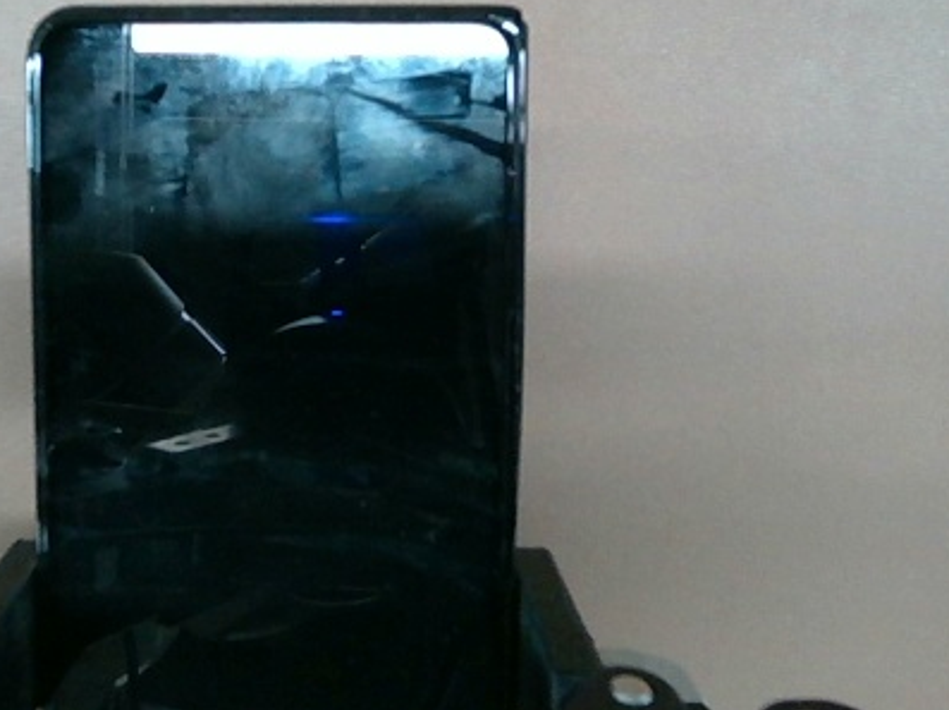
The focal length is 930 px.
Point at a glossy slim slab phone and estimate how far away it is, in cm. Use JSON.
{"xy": [280, 190], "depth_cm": 12.7}
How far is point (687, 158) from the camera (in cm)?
23.0
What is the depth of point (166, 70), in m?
0.126
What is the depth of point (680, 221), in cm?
23.0
